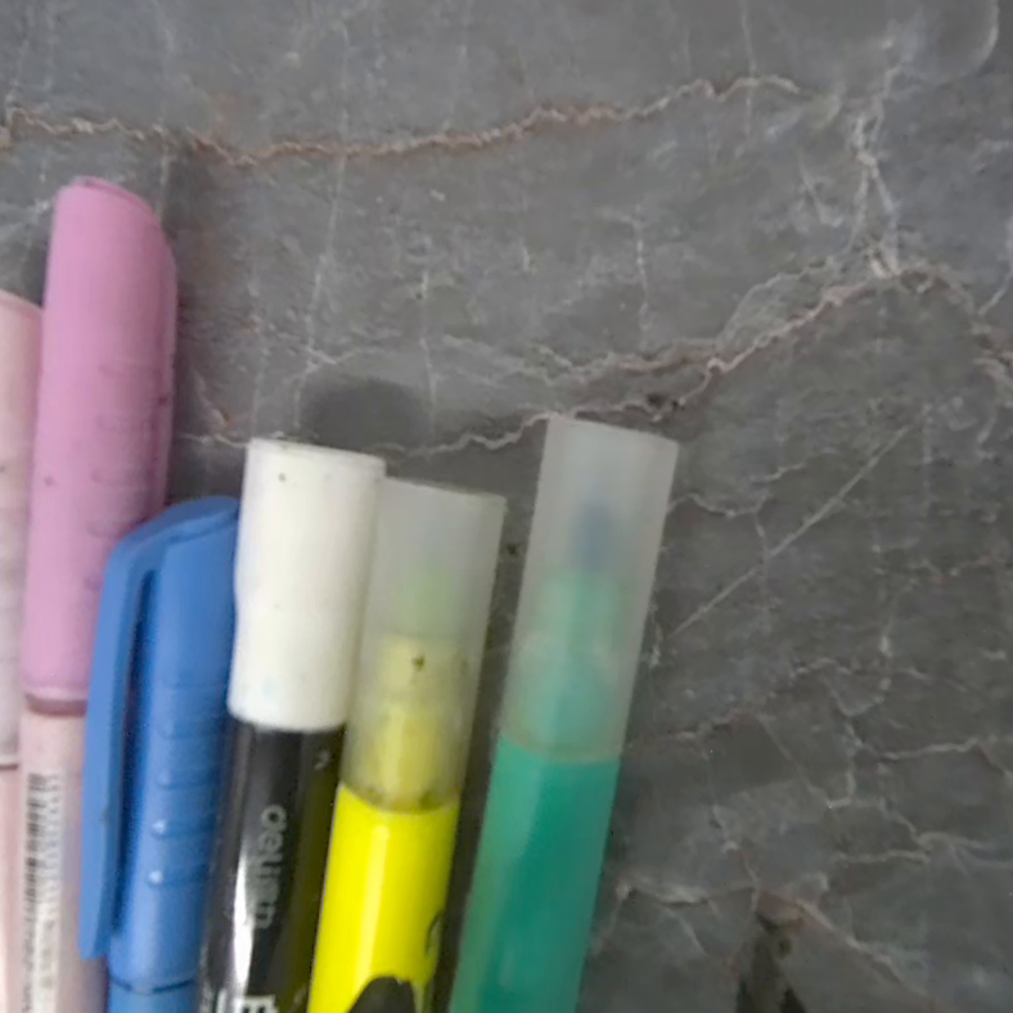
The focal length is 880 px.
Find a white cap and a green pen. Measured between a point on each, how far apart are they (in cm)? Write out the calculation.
White cap: at (307, 489), depth ≈ 10.1 cm
Green pen: at (607, 468), depth ≈ 10.1 cm
Difference in the image plane ≈ 3.5 cm
Depth difference = 10.1 - 10.1 = 0.0 cm
Straight-line distance = √(difference in the image plane² + depth difference²) = √(3.5² + 0.0²) = 3.5 cm
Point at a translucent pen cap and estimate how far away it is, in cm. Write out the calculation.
Position in the image: (436, 532)
Opposite edges: (396, 808), (444, 488)
Span in the image = √((444 - 396)² + (808 - 488)²) = 324 px
Physical span ≈ 3.6 cm
Distance = focal length · physical span / span in the image = 880 · 3.6 / 324 = 9.8 cm
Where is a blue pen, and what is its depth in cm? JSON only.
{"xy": [170, 570], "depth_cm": 10.5}
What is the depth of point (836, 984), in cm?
10.7
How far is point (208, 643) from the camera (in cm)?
10.7
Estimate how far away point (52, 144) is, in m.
0.12
